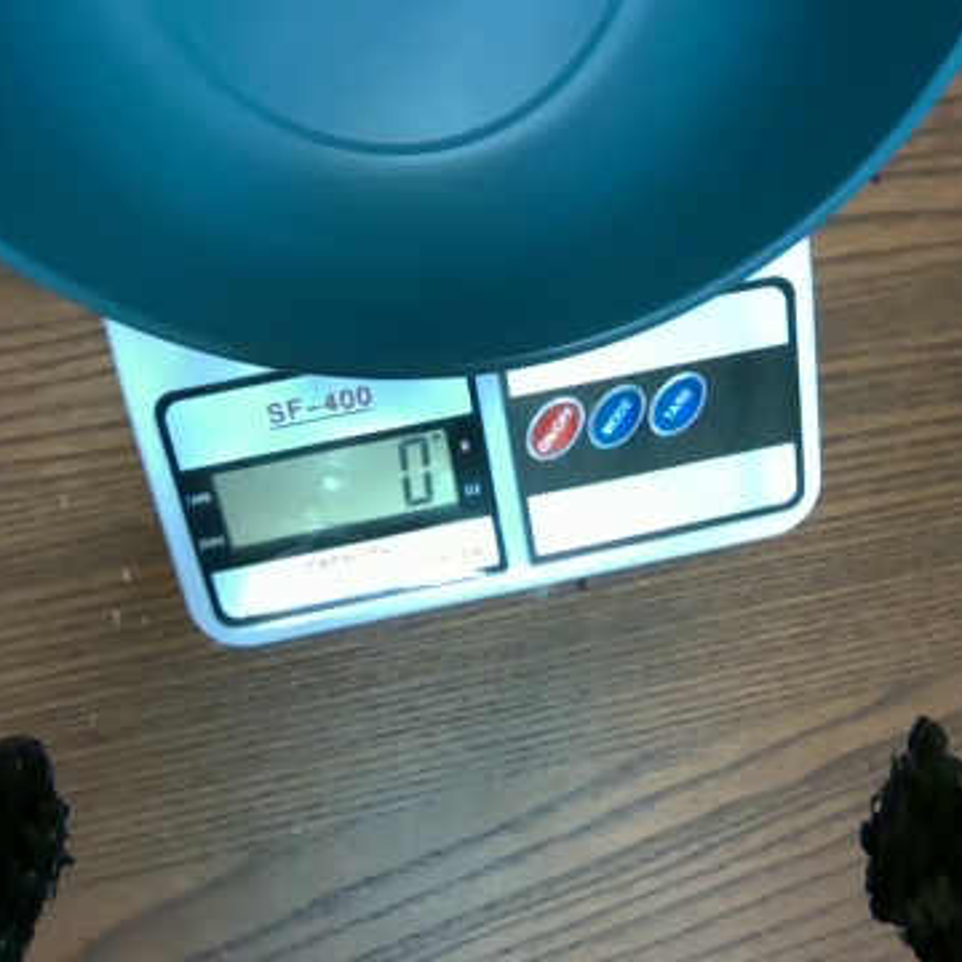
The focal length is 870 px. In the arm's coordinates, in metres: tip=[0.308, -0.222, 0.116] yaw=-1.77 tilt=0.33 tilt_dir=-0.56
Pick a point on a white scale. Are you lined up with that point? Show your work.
White scale: at (367, 498)
Spot straight below the gripper: (427, 559)
Gap right in the image ≈ -0.013 m
Gap up in the image ≈ 0.016 m
Image right, in the arm's axes = (cos(yaw), sin(yaw)) = (cos(-1.77), sin(-1.77)) = (-0.198, -0.980)
Image up, in the arm's axes = (-sin(yaw), cos(yaw)) = (0.980, -0.198)
Move = gap right × image right + gap up × image up = -0.013 × (-0.198, -0.980) + 0.016 × (0.980, -0.198) = (0.018, 0.010) m
Target = tip + move = (0.308, -0.222) + (0.018, 0.010) = (0.326, -0.212) m
Distance to move = √(0.018² + 0.010²) = 0.021 m
Lined up (within 0.02 m)? 0.021 ≥ 0.02, so no
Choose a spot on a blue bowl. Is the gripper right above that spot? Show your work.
Blue bowl: at (386, 188)
Spot straight below the gripper: (427, 559)
Gap right in the image ≈ -0.009 m
Gap up in the image ≈ 0.080 m
Image right, in the arm's axes = (cos(yaw), sin(yaw)) = (cos(-1.77), sin(-1.77)) = (-0.198, -0.980)
Image up, in the arm's axes = (-sin(yaw), cos(yaw)) = (0.980, -0.198)
Move = gap right × image right + gap up × image up = -0.009 × (-0.198, -0.980) + 0.080 × (0.980, -0.198) = (0.080, -0.007) m
Target = tip + move = (0.308, -0.222) + (0.080, -0.007) = (0.388, -0.229) m
Distance to move = √(0.080² + (-0.007)²) = 0.080 m
Lined up (within 0.02 m)? 0.080 ≥ 0.02, so no
